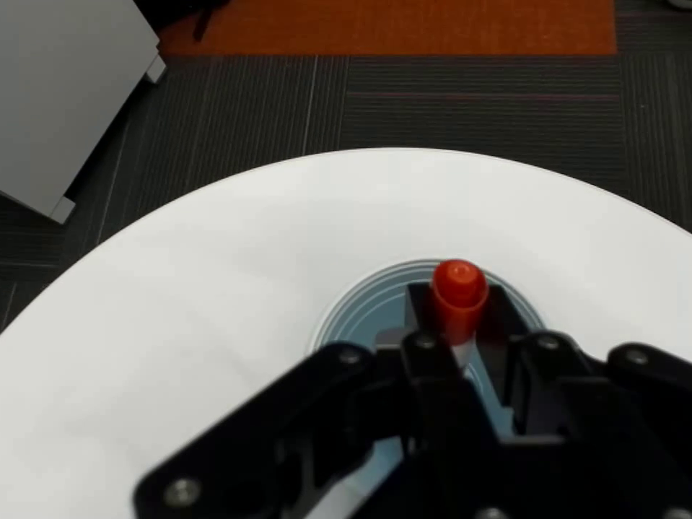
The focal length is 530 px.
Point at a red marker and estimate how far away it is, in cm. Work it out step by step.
Position in the image: (459, 306)
Endpoints: (437, 316), (482, 309)
Size in pixels = √((482 - 437)² + (316 - 309)²) = 46 px
Actual size ≈ 1.3 cm
Distance = focal length × actual size / size in pixels = 530 × 1.3 / 46 = 15.0 cm
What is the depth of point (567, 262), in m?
0.317
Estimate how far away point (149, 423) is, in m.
0.318
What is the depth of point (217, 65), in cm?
127.8
